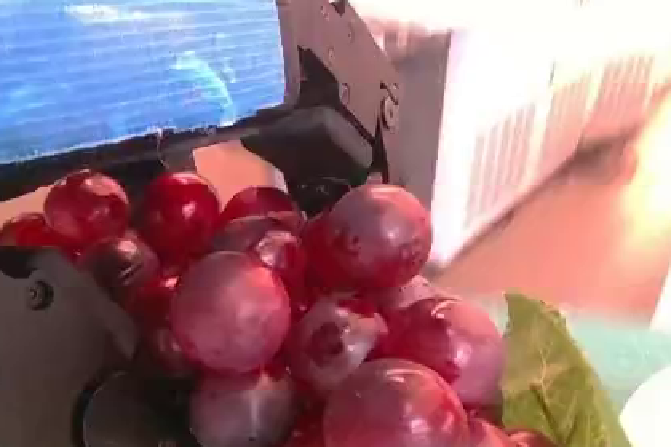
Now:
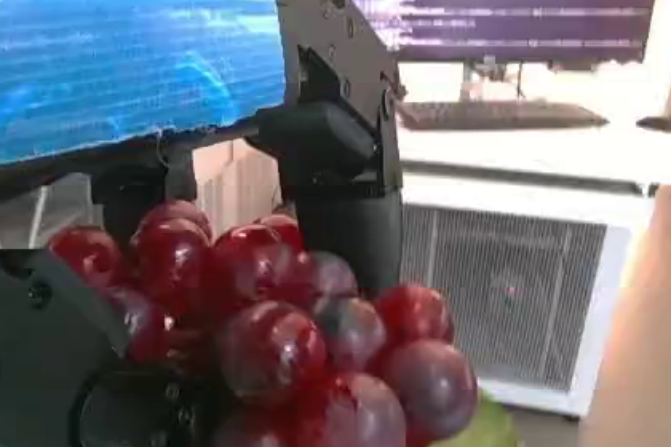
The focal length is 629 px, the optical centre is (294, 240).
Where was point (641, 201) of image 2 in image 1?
out of view
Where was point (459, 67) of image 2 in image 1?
out of view
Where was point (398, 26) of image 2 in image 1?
out of view
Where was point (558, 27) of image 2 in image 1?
out of view
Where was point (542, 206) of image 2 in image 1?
out of view
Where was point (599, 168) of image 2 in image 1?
out of view
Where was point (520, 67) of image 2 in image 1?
out of view
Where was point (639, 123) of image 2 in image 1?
out of view
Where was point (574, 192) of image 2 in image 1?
out of view
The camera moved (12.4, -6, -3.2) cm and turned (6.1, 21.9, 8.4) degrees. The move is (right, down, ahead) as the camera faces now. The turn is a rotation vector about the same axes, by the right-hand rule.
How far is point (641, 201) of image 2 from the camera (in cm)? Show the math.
In image 1: out of view, so can't triangulate
Depth ≈ 105.6 cm
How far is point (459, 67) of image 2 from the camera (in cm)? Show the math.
In image 1: out of view, so can't triangulate
Depth ≈ 124.7 cm
